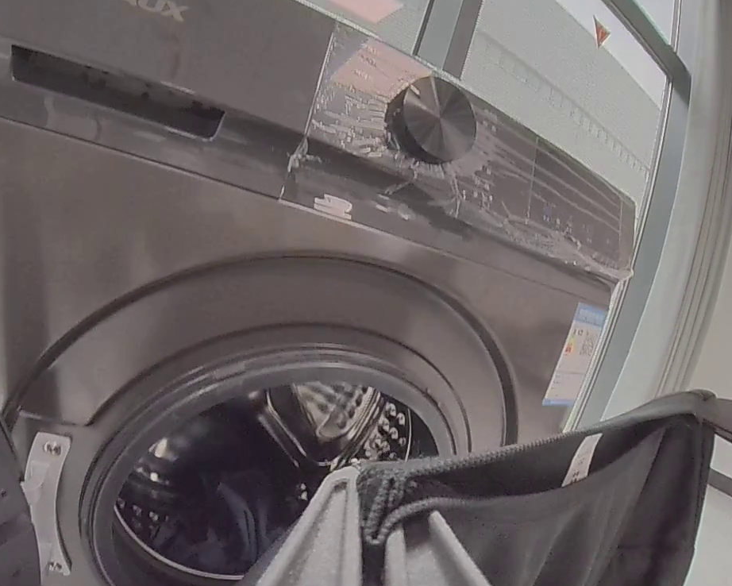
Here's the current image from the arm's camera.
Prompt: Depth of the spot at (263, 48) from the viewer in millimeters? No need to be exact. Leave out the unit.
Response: 202

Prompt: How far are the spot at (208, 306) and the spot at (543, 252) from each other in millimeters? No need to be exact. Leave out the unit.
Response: 264

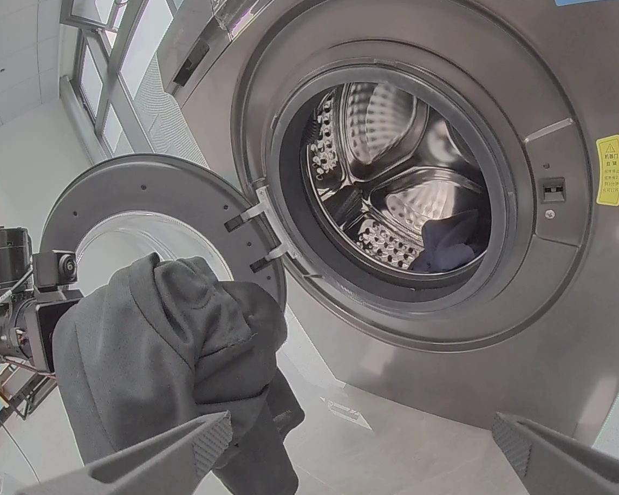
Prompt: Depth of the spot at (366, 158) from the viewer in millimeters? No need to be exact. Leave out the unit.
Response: 626

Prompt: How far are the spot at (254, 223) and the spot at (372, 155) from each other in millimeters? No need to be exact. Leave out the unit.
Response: 328

